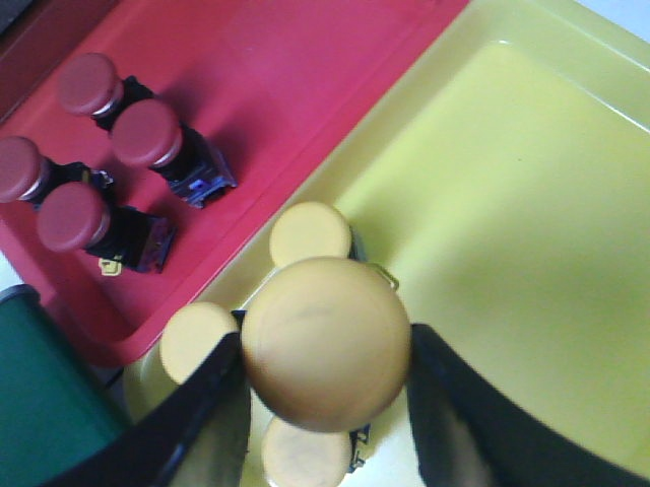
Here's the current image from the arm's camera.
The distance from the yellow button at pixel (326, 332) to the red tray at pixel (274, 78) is 10.7 in.
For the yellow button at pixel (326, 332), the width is 1.4 in.
